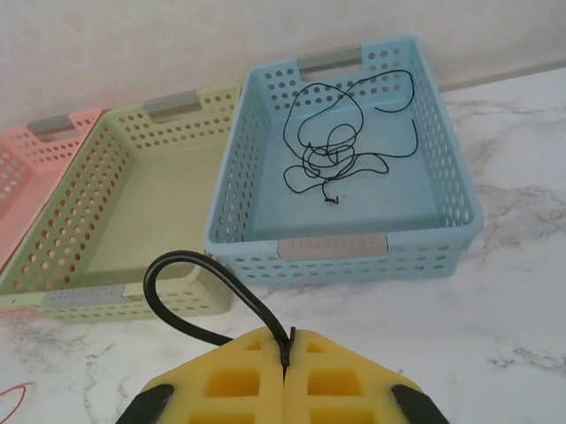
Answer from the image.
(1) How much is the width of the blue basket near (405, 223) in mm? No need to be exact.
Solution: 210 mm
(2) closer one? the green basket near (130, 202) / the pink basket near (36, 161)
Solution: The green basket
